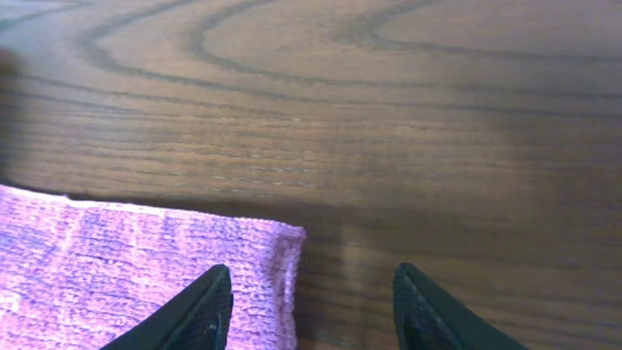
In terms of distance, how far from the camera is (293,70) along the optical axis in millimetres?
172

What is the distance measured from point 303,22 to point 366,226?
0.407ft

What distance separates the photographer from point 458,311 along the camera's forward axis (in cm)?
6.4

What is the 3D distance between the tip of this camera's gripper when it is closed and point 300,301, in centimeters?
3.9

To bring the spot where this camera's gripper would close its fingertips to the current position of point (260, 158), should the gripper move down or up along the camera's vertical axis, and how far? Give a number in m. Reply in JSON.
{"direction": "up", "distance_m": 0.042}

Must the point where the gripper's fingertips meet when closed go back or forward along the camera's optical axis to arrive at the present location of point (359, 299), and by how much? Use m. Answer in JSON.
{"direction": "forward", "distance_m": 0.029}

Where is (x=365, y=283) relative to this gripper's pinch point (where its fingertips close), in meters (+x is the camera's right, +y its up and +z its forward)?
(0.023, -0.009, 0.031)

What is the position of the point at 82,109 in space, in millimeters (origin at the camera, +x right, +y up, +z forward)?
(-145, 41, 201)

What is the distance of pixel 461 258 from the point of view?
121 millimetres

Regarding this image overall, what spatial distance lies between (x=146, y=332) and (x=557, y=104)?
0.166 meters

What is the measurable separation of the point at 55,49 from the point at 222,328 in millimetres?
257

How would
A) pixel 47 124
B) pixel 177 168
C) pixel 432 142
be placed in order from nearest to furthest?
pixel 432 142 < pixel 177 168 < pixel 47 124

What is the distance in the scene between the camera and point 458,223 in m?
0.126

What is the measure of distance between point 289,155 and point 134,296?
9.3 centimetres

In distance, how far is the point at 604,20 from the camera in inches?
5.57

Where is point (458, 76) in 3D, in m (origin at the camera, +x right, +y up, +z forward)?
(0.071, 0.046, 0.148)

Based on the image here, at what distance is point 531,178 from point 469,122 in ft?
0.110

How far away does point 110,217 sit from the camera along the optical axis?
15.3cm

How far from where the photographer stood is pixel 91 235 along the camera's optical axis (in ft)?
0.501

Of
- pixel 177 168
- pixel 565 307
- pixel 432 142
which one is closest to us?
pixel 565 307

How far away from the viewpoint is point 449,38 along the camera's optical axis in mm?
157

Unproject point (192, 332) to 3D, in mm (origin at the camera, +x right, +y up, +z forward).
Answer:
(-24, -34, 66)

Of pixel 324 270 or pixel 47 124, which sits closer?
pixel 324 270

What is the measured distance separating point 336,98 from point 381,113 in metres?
0.024

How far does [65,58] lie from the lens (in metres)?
0.224

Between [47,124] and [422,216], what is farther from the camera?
[47,124]
